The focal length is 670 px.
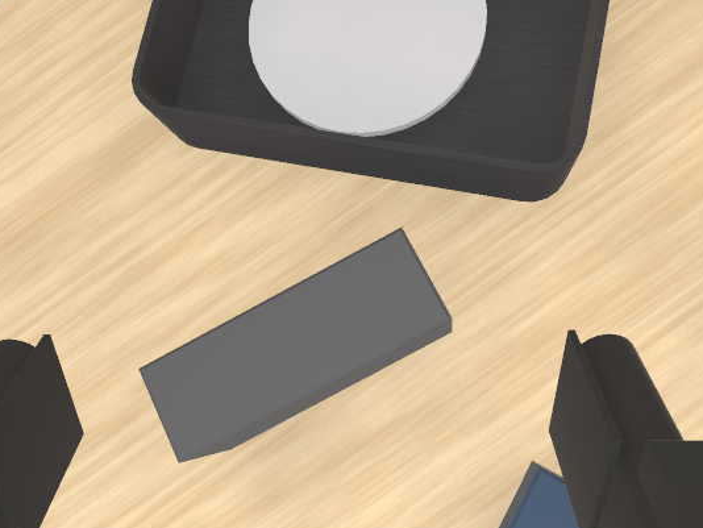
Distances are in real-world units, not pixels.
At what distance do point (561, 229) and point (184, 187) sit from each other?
134mm

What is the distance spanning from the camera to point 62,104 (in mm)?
259

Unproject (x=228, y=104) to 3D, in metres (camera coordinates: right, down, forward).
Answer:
(-0.045, -0.058, 0.245)

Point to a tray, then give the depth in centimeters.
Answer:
(487, 115), 22.9 centimeters

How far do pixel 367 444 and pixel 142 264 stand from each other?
103 mm

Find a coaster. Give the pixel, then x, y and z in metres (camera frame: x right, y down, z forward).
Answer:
[367,24], at (0.006, -0.085, 0.238)

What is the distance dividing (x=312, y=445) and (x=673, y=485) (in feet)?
0.51

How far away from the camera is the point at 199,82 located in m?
0.25

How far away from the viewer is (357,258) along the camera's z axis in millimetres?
183

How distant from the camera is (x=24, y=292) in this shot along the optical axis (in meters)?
0.25

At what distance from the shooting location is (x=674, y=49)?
0.744 ft

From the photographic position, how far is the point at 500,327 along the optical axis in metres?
0.22

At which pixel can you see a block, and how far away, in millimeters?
(296, 349), 181 millimeters

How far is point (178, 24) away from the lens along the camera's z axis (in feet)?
0.78

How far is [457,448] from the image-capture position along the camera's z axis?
21.3 cm

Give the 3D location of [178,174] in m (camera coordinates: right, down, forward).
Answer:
(-0.064, -0.033, 0.246)
